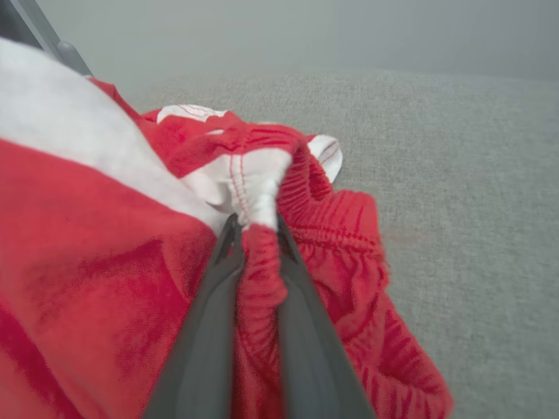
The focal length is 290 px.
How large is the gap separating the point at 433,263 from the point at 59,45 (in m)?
0.78

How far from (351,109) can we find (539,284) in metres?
0.14

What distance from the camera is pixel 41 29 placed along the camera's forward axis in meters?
0.52

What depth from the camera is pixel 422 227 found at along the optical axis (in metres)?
0.14

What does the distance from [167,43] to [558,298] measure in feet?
2.06

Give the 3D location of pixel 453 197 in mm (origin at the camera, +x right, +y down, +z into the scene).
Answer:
(90, -6, 150)

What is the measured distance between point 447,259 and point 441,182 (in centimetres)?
4.6

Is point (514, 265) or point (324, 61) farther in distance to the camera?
point (324, 61)

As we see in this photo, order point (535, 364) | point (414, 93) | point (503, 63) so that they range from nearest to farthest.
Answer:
1. point (535, 364)
2. point (414, 93)
3. point (503, 63)

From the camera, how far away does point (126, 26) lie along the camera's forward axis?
19.81 inches

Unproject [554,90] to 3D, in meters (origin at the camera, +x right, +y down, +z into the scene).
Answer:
(0.197, -0.085, 0.202)

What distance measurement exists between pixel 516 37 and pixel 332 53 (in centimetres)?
26.4

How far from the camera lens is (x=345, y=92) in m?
0.21

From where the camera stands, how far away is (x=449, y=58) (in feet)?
1.48

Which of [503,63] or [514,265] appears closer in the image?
[514,265]

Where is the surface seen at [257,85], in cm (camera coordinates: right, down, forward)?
(-1.8, -10.1, 22.7)

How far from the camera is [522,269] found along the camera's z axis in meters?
0.13

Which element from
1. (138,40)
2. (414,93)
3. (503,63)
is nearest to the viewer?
(414,93)

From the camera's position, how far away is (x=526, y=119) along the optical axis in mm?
183

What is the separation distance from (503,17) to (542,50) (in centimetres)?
8.6

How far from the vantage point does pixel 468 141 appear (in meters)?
0.17

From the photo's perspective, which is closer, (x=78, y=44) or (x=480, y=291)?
(x=480, y=291)

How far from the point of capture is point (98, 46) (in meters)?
0.55
